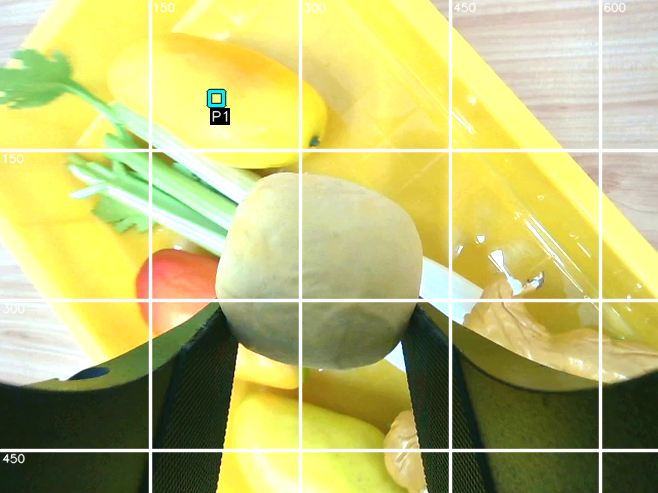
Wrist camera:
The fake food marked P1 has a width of 0.057 m.
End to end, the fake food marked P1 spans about 0.106 m.
